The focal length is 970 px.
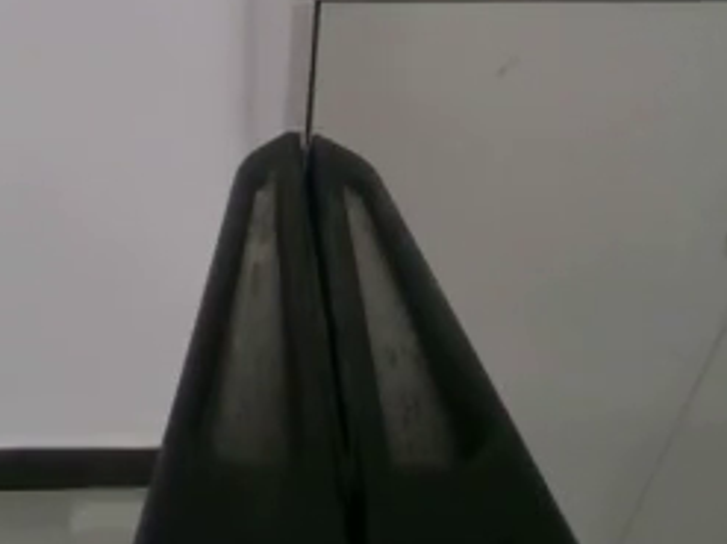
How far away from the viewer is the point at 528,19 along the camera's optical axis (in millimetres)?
454

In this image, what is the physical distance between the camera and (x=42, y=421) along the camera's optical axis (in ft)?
3.476

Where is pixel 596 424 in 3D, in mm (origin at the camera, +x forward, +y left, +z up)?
(683, -152, -102)

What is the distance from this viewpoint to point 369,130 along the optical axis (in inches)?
18.92

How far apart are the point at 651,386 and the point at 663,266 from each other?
11.1 centimetres

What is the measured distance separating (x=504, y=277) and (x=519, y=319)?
0.125 feet

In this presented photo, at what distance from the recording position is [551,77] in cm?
48.1

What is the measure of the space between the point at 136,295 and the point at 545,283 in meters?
0.498

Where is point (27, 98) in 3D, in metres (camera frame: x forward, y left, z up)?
(0.779, 0.287, 0.147)

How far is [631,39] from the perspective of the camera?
474mm

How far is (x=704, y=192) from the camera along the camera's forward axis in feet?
1.806

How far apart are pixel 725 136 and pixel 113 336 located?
65.7cm

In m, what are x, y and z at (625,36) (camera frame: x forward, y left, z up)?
(0.471, -0.122, 0.112)

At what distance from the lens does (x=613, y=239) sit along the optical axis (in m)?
0.564

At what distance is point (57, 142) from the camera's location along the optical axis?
0.813 m

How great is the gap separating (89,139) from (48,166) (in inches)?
1.91

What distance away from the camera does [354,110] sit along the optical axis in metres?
0.471

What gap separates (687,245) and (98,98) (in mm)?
479
